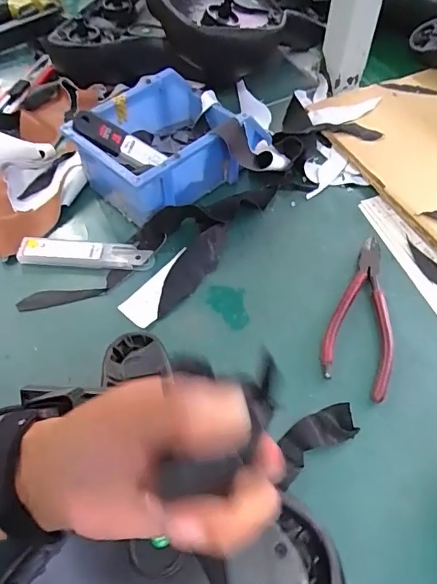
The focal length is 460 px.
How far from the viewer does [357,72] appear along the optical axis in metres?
0.56

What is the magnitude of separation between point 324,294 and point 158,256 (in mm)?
159

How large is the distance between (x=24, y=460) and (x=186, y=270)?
0.24m

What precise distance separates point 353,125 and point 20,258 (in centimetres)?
38.1

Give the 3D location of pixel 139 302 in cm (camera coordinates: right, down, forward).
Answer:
(-7.2, 0.9, 41.4)

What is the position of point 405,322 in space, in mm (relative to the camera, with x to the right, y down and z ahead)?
(162, 26, 399)

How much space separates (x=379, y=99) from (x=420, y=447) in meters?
0.41

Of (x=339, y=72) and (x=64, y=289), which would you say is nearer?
(x=64, y=289)

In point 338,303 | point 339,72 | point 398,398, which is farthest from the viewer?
point 339,72

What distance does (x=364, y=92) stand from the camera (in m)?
0.56

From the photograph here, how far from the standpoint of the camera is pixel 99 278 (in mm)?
433

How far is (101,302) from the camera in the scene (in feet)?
1.36

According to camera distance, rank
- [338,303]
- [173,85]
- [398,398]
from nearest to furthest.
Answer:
[398,398]
[338,303]
[173,85]

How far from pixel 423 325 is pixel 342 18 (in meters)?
0.35

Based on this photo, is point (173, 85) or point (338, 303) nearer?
point (338, 303)

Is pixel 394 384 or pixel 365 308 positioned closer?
pixel 394 384

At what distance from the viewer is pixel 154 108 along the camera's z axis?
19.13 inches

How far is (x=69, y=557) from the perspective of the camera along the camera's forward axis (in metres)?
0.26

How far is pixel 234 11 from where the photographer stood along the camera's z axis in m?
0.51

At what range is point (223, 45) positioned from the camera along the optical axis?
0.51 metres

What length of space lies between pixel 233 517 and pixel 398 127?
48.7 centimetres

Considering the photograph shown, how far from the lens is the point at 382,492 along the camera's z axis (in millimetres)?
321

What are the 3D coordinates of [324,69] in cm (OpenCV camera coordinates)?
(13.8, -28.8, 59.4)
